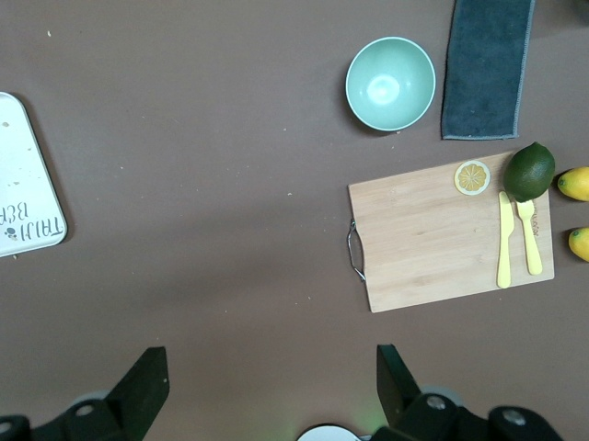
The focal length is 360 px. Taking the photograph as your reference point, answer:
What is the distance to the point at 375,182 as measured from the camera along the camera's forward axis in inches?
23.49

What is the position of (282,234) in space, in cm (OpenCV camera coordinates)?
(-2.5, 2.2, 62.4)

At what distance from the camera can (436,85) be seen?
1.886 ft

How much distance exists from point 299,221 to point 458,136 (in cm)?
30.0

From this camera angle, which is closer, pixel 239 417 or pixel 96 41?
pixel 96 41

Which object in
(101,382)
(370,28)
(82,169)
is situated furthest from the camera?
(101,382)

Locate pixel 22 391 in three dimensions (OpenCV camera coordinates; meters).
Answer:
(-0.537, 0.334, 0.693)

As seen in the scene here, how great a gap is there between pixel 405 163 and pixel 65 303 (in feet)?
2.178

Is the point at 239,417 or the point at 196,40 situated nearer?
the point at 196,40

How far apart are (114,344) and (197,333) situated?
16.2cm

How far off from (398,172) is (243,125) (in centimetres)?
27.2

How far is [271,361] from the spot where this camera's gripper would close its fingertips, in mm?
549

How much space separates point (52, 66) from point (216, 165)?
1.011 feet

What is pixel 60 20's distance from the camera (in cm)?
56.2

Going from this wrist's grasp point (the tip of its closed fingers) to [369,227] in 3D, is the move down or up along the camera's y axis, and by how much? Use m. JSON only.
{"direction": "up", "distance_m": 0.050}

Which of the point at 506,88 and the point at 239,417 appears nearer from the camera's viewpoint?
the point at 506,88

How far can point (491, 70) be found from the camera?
0.563 meters

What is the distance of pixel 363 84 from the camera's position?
1.843 feet

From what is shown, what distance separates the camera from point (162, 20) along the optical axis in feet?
1.834

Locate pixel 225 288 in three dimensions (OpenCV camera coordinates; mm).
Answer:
(-130, 122, 645)

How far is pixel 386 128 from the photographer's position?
548 millimetres

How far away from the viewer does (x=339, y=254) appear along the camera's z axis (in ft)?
2.065

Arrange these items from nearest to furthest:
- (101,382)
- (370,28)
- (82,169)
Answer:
(370,28) → (82,169) → (101,382)

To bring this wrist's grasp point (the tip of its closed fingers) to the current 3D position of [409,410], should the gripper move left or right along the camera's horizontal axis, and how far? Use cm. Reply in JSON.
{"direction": "right", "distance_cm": 4.4}

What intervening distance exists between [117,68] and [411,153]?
1.652ft

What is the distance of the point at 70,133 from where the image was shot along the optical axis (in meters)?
0.597

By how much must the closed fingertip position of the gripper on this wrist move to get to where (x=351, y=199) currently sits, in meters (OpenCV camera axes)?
(0.103, -0.097, 0.440)
